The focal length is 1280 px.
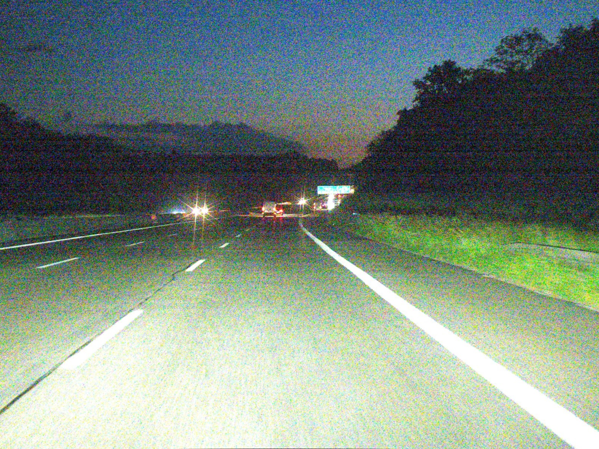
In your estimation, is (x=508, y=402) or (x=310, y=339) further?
(x=310, y=339)

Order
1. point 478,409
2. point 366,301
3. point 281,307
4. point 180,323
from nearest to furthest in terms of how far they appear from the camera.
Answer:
point 478,409 < point 180,323 < point 281,307 < point 366,301

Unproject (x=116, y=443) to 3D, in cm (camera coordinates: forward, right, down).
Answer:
(814, -116, 139)

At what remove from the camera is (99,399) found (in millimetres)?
9913

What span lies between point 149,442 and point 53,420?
0.97 meters

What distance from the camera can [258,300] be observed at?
20670mm

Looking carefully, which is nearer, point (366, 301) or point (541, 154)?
point (366, 301)

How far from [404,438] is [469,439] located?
1.39 ft

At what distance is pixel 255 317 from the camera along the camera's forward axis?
1746cm

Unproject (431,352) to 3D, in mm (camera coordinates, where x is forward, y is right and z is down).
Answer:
(13619, 1392, 1348)

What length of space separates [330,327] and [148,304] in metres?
4.12

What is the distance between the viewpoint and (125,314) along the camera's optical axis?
1762 cm

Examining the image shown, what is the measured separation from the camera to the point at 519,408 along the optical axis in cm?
984

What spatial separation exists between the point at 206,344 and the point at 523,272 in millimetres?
13352

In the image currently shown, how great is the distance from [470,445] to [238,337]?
6697 mm

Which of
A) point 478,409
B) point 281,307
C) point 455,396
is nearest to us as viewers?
point 478,409

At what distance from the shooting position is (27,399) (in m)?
10.0

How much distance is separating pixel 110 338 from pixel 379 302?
700cm

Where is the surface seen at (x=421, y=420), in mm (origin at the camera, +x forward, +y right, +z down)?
(9249, 879, 1398)

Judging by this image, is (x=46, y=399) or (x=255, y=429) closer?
(x=255, y=429)

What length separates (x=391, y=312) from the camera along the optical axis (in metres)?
18.6

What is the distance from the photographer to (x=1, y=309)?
17770mm

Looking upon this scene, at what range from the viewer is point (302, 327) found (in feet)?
52.9
